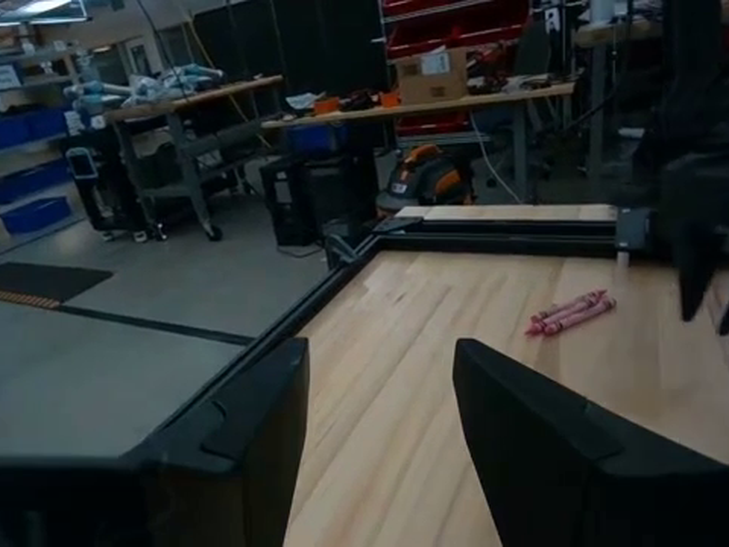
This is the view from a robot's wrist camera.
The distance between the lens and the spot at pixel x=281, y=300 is 2489 mm.
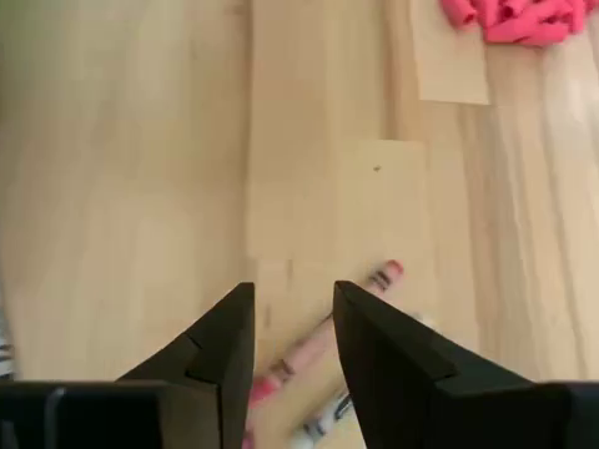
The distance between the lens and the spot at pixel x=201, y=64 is 210 mm.
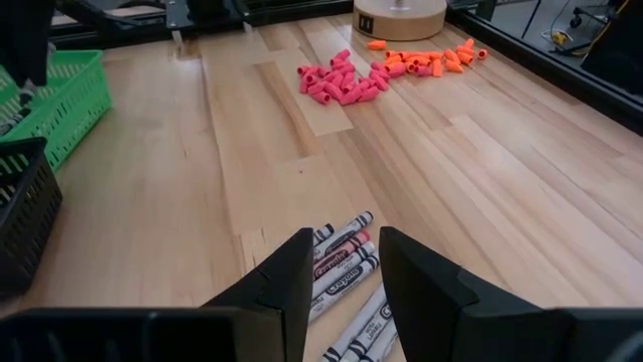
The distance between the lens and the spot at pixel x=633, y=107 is 315 mm.
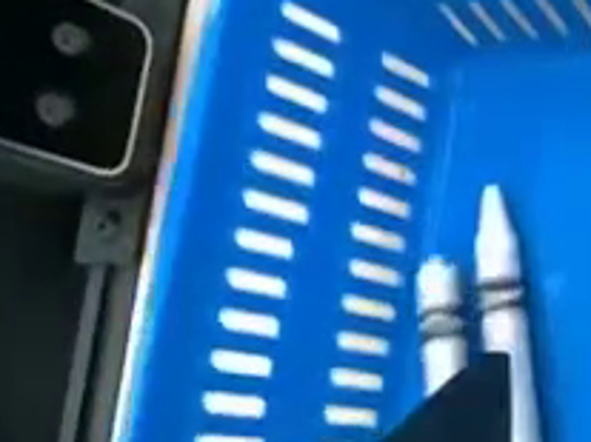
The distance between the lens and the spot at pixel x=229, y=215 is 161 mm.
